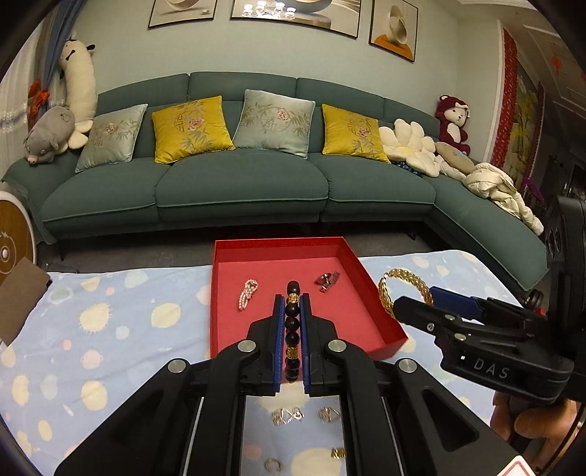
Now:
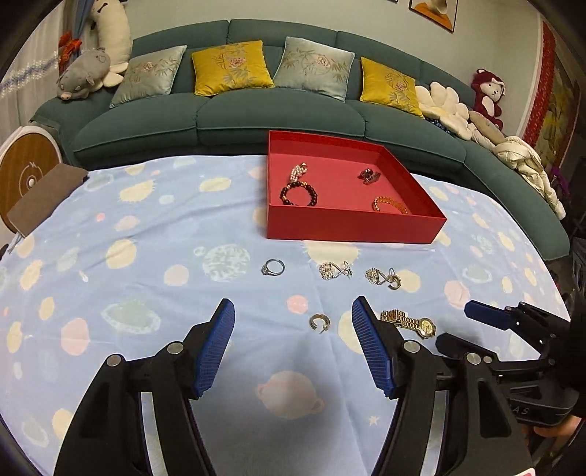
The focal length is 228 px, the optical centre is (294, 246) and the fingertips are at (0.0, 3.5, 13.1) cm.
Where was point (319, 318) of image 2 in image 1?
[273, 461]
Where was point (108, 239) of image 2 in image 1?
[79, 377]
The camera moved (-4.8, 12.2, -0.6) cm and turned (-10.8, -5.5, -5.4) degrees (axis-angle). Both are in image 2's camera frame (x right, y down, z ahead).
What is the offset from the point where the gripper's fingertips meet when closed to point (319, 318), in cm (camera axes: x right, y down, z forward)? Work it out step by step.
Match in image 1: (273, 461)
Lens distortion: too large to triangulate
Depth ≈ 19.9 cm
Right of the camera ≈ 2.3 cm
Down from the camera ≈ 6.5 cm
From the fingertips = (right, down, depth) - fingertips = (2.3, 6.5, 19.9) - (0.0, 3.5, 13.1) = (2.3, 3.0, 6.8) cm
If I closed now, would that point be between the fingertips? no
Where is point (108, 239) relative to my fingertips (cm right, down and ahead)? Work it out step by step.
Match in image 1: (79, 377)
Lens distortion: too large to triangulate
Depth ≈ 22.2 cm
Right of the camera ≈ -24.1 cm
Down from the camera ≈ -0.9 cm
From the fingertips = (right, down, depth) - fingertips = (-24.1, -0.9, 22.2) - (0.0, 3.5, 13.1) = (-24.1, -4.4, 9.1) cm
If I closed now, would that point be between the fingertips? no
